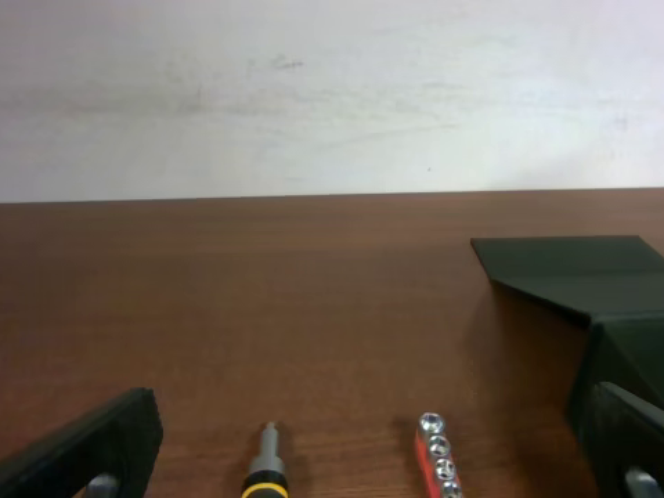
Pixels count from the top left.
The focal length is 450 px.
> Is the screwdriver to your left, gripper-wise?
yes
> Please tell me how far I should go up or down in the end effector's frame to center on the screwdriver. No need to be exact.
0.14 m down
> how far till the fingertips are even with the screwdriver
No need to be exact.
approx. 0.10 m
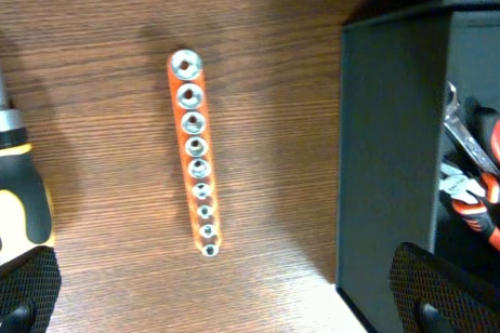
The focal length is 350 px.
> Is the yellow-and-black screwdriver to your left, gripper-wise?
yes
> how far till the fingertips are even with the orange socket rail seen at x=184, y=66
No need to be exact.
approx. 0.11 m
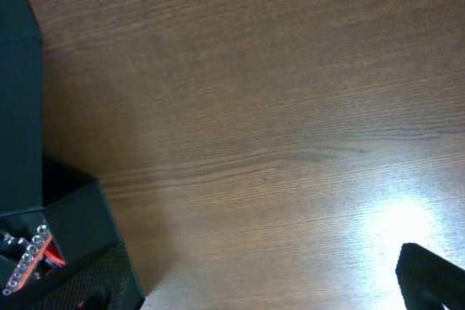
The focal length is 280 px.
> Is the lid to your left, gripper-wise?
yes
> how far till the fingertips are even with the lid
No need to be exact.
approx. 0.24 m
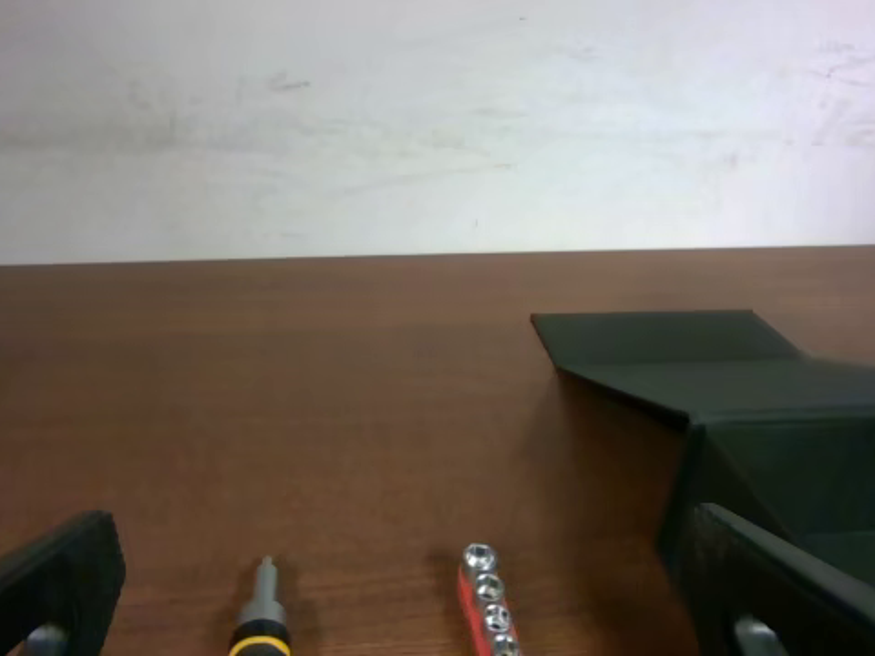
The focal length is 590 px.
> Is the screwdriver to your left, gripper-wise?
yes
> how far till the fingertips are even with the screwdriver
No need to be exact.
approx. 0.09 m
